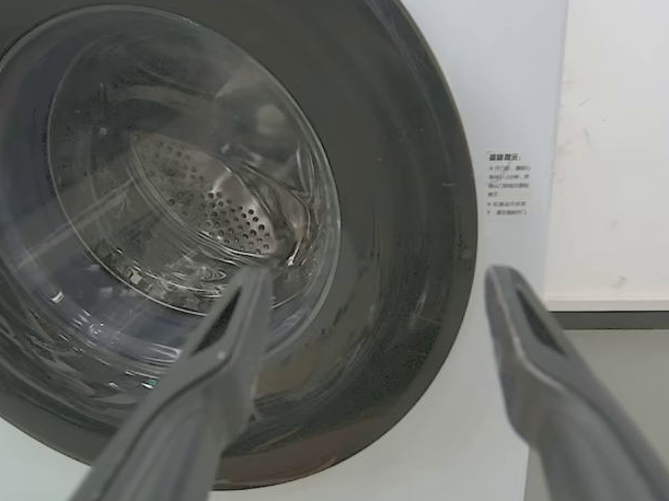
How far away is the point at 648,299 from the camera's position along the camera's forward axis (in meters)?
0.97

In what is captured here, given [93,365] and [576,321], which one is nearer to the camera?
[93,365]

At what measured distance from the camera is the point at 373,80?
330 mm

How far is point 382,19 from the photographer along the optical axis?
308 millimetres

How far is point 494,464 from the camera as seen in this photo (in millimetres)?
494

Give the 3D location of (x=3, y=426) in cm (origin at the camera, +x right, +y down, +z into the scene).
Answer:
(-34.9, 18.6, 58.4)

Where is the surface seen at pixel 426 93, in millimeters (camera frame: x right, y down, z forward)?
(55, -94, 320)

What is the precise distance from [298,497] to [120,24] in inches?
18.25

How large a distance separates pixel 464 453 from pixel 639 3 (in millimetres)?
723

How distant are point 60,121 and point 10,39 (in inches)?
3.01

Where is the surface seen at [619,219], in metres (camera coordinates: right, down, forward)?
(0.506, -0.056, 0.925)

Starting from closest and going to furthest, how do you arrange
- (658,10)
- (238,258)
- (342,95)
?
(342,95) → (238,258) → (658,10)

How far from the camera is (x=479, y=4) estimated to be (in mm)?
335

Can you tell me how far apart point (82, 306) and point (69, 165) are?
130 millimetres

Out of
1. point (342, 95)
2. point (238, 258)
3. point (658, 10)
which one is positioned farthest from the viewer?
point (658, 10)

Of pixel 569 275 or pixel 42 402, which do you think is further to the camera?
pixel 569 275

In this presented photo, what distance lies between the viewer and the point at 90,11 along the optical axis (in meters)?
0.38

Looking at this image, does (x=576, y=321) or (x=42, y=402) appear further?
(x=576, y=321)

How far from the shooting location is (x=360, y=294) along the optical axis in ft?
1.33

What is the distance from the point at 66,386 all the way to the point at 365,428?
27.9 centimetres

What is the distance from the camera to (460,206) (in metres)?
0.34

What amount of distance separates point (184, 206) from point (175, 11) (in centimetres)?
18.2

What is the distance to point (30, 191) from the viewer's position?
0.48m
